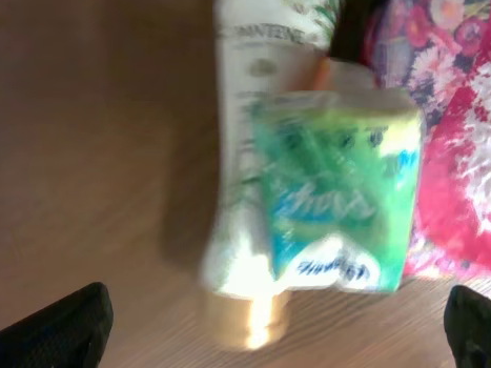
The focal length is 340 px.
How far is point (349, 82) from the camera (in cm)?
14.2
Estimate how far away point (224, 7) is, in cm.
15.2
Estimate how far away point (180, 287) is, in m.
0.216
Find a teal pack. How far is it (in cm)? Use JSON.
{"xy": [339, 140], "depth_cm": 11.2}
